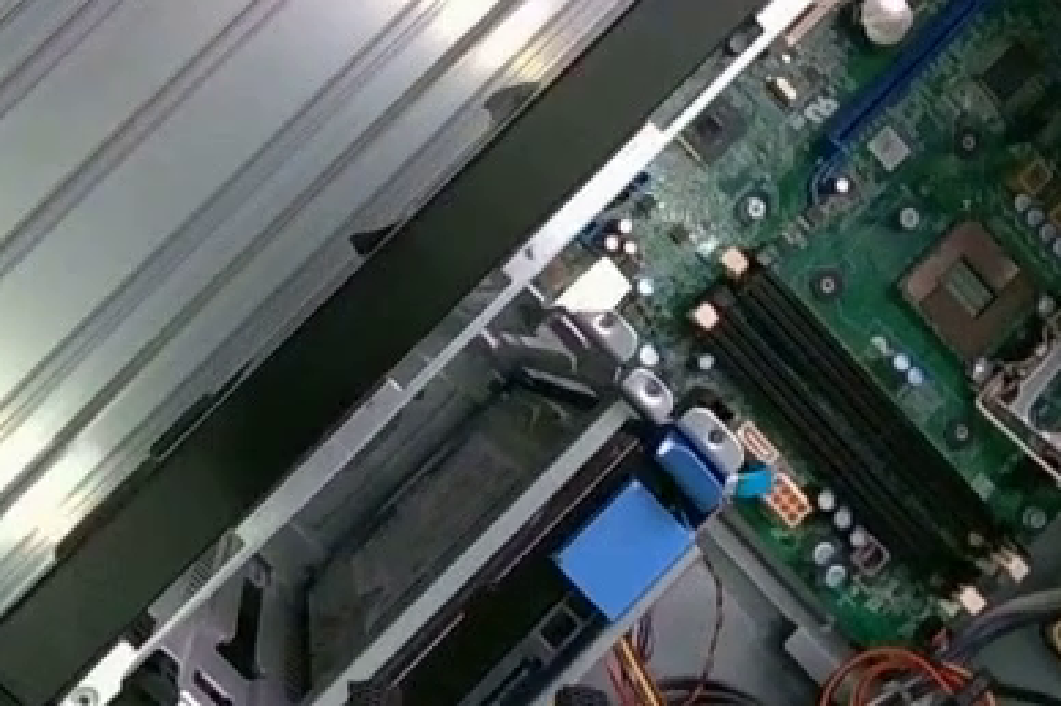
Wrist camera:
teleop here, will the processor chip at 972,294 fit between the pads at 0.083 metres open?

yes

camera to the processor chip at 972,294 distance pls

0.392 metres

